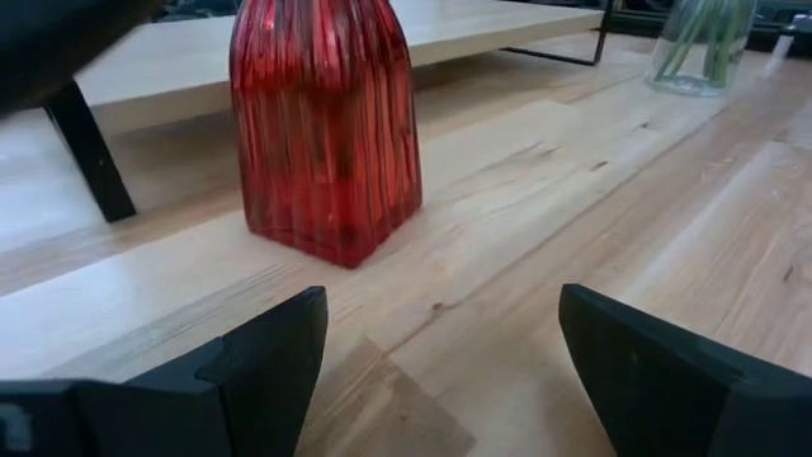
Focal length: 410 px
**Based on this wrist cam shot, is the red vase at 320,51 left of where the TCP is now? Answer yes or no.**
yes

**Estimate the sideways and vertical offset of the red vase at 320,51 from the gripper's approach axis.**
3.5 cm left, then 6.4 cm up

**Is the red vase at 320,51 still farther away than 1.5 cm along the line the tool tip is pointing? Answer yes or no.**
yes

